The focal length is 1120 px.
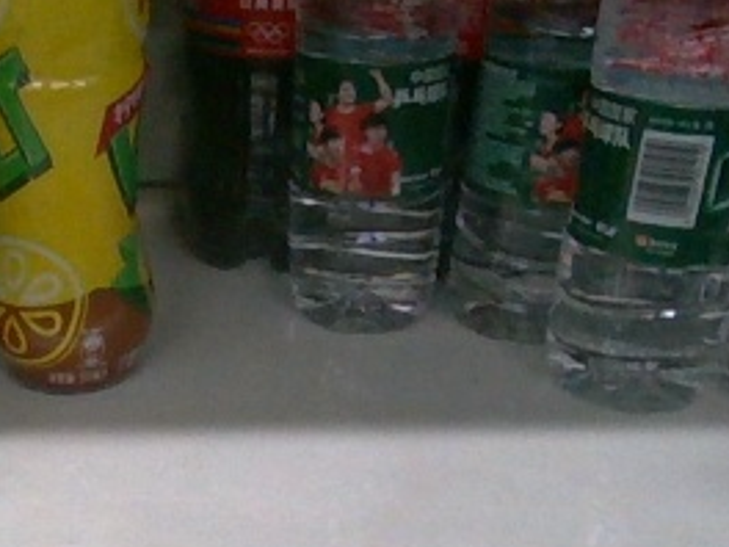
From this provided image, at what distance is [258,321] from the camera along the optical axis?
486 millimetres

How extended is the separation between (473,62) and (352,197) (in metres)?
0.072

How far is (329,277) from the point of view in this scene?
47.2cm

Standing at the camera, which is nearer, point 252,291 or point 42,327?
point 42,327

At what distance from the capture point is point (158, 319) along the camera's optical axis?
482 mm

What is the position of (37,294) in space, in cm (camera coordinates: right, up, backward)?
(-11.7, -0.7, -39.0)

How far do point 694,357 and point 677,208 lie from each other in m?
0.062

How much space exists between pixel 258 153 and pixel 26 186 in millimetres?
146

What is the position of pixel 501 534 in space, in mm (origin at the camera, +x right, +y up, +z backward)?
(43, -83, -352)

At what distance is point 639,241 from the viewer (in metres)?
0.404

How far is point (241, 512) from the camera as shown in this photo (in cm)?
35.1

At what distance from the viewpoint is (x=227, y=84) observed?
49.4 cm

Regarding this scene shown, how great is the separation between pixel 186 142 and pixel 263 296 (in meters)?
0.083

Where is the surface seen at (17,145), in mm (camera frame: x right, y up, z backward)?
(-116, 44, -369)

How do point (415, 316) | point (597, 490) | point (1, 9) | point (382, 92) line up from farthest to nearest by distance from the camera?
point (415, 316) → point (382, 92) → point (597, 490) → point (1, 9)

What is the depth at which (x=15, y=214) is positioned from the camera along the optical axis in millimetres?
383

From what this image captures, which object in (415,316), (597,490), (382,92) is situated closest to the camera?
(597,490)

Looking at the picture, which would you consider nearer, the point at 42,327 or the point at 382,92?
the point at 42,327

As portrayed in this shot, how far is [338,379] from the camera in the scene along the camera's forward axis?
441 mm

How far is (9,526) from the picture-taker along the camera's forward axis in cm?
33.3

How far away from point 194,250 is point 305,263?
0.293 feet

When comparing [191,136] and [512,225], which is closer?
[512,225]

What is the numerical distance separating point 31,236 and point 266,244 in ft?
0.537
